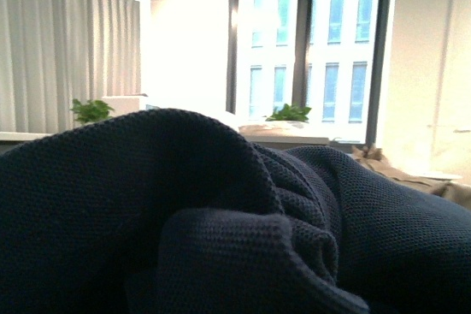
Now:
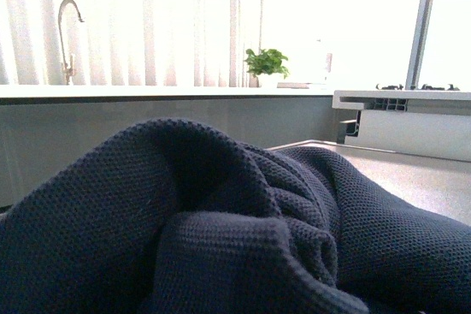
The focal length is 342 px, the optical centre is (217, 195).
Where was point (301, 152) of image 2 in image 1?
on the gripper
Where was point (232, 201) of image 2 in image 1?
moved
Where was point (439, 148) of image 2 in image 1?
hidden
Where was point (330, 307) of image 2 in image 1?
on the gripper
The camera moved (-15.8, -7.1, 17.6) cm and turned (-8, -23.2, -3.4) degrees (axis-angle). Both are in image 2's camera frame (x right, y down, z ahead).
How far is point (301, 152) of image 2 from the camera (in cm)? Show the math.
Match in image 1: it moves with the camera, so can't triangulate
Estimated depth ≈ 9.7 cm
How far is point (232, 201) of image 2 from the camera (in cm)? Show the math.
Match in image 1: it moved, so can't triangulate
Estimated depth ≈ 6.8 cm
